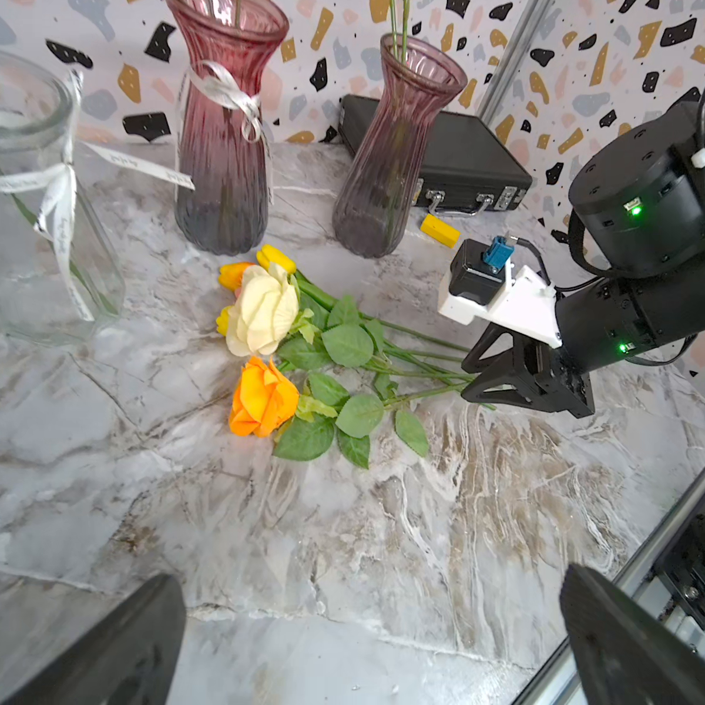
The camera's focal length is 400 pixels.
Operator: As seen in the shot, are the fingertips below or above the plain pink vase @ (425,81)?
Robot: The fingertips appear below the plain pink vase @ (425,81) in the shot.
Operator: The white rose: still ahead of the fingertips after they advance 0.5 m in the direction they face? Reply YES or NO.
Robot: NO
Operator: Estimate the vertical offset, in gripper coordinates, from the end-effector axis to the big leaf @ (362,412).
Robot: The gripper's vertical error to the big leaf @ (362,412), expressed in its own frame, is 0.122 m down.
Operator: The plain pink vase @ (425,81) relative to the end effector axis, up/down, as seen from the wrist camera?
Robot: Aligning the fingers with the plain pink vase @ (425,81), as seen in the wrist camera, takes a vertical move of 0.147 m up.
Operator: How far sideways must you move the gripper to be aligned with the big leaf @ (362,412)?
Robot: The TCP must translate sideways to align with the big leaf @ (362,412), by 0.010 m to the left.
